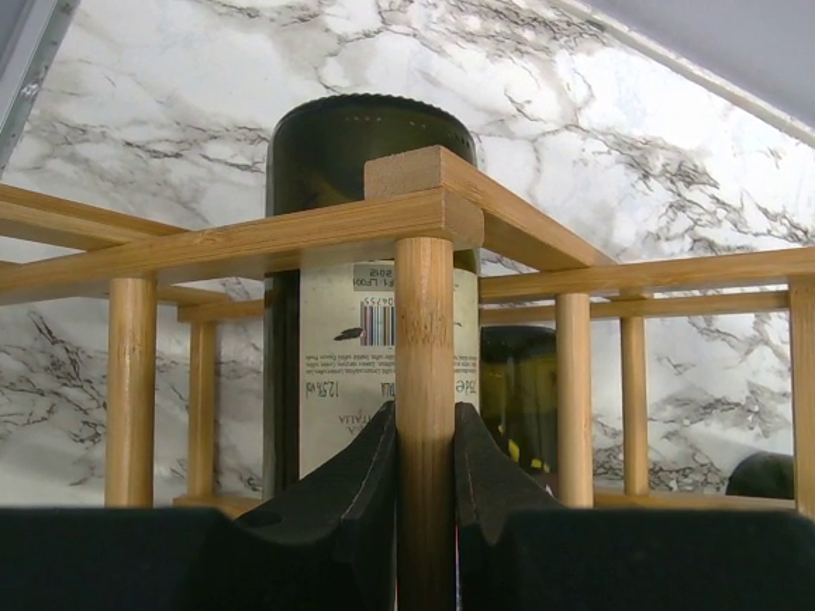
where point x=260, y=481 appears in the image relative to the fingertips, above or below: below
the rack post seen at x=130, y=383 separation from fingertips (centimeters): 10
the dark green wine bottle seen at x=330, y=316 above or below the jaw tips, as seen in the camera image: above
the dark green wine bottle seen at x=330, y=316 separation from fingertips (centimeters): 4
